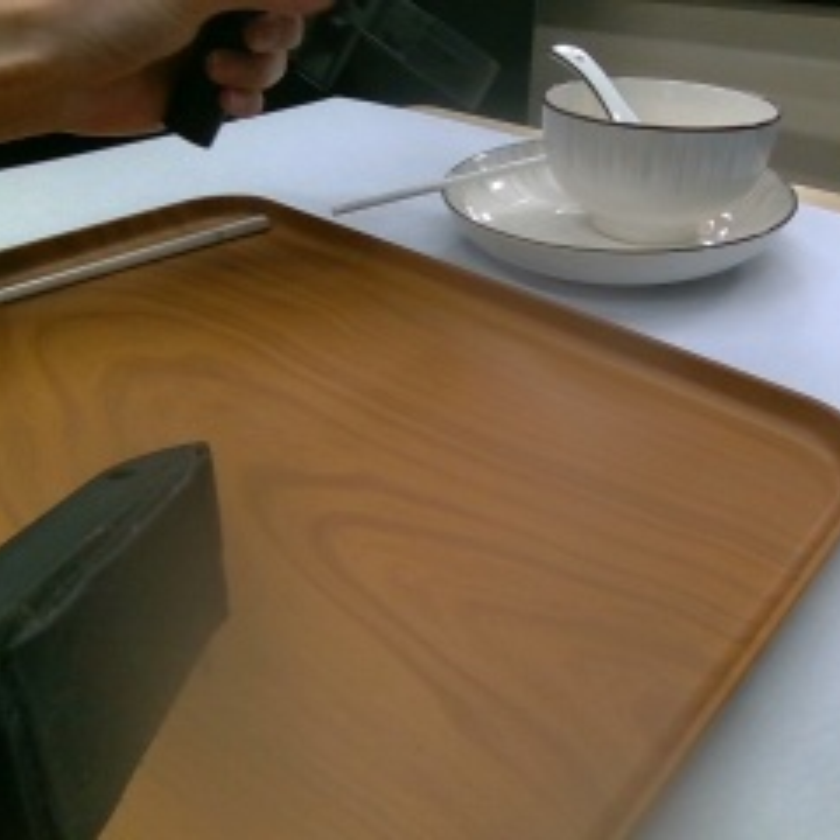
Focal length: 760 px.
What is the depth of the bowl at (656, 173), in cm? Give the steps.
Physical span ≈ 9.8 cm
Edges: (551, 161), (764, 161)
Span in pixels = 764 - 551 = 213 px
Distance = focal length × physical span / span in pixels = 760 × 9.8 / 213 = 35.0 cm
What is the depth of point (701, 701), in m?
0.174
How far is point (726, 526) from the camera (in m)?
0.222
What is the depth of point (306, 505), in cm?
22.7
